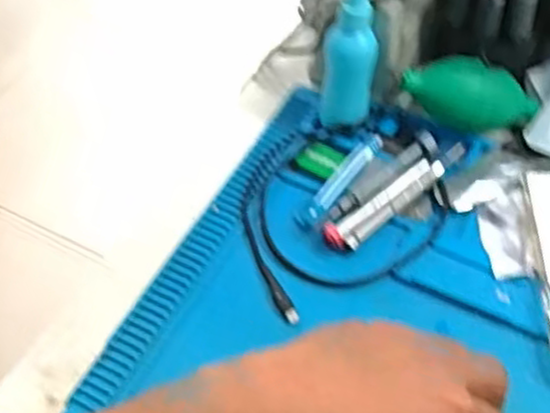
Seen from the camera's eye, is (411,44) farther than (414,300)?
Yes

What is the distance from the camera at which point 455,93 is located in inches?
20.30

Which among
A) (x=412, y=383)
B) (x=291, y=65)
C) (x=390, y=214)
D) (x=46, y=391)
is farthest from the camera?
(x=291, y=65)

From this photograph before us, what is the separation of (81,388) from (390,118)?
0.286 metres

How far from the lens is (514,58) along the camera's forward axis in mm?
536

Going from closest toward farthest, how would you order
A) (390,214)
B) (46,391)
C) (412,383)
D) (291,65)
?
(412,383) < (46,391) < (390,214) < (291,65)

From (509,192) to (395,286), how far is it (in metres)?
0.106

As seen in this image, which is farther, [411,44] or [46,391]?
[411,44]

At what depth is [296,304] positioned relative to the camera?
465mm

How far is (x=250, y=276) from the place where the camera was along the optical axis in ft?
1.584

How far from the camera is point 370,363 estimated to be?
1.090ft

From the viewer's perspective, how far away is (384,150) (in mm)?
535

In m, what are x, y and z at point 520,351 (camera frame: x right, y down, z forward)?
(0.150, 0.088, 0.444)

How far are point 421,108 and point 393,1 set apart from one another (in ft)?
0.274

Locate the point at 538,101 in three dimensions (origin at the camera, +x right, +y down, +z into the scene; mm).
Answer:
(195, -77, 544)

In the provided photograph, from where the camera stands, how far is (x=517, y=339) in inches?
17.59

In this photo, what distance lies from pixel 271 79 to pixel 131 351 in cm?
25.9

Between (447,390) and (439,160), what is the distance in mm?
225

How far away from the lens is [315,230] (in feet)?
1.625

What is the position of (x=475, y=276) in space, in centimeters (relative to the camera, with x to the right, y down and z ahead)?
(12.9, 4.5, 47.0)

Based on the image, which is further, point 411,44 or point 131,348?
point 411,44

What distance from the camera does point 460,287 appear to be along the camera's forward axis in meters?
0.467

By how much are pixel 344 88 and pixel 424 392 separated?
0.870 feet
